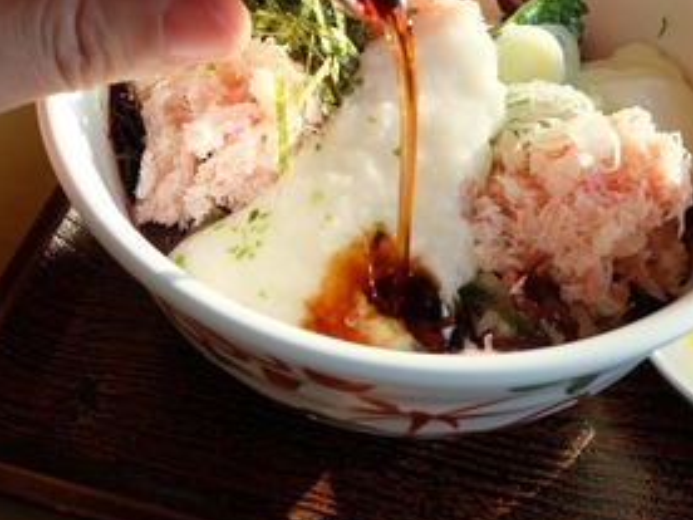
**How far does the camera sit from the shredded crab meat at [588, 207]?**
13.2in.

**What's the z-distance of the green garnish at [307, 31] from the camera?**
14.5in.

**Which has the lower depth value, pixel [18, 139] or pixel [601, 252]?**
Pixel [601, 252].

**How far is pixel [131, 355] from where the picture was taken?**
13.6in.

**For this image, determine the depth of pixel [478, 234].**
13.6in.

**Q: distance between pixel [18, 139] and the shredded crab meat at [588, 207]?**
6.0in.

